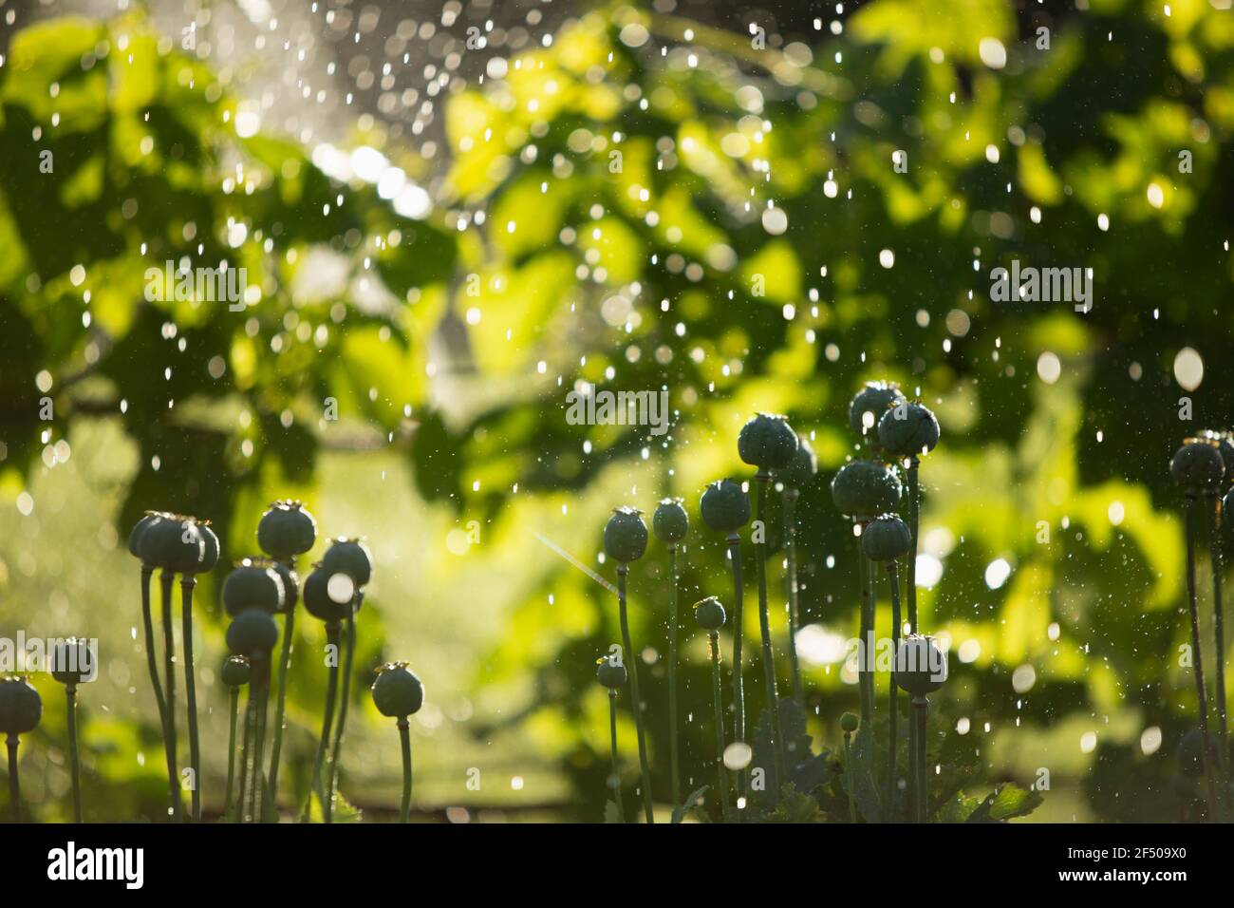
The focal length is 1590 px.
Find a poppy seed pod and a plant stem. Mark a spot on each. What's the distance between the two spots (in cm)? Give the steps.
Poppy seed pod: pixel (865, 489), depth ≈ 89.1 cm
Plant stem: pixel (766, 630), depth ≈ 97.1 cm
Difference in the image plane ≈ 10.0 cm
Depth difference = 97.1 − 89.1 = 8.0 cm
Total distance = √(difference in the image plane² + depth difference²) = √(10.0² + 8.0²) = 12.8 cm
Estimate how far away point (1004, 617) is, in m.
1.35
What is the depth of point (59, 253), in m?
1.44
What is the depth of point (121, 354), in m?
1.44
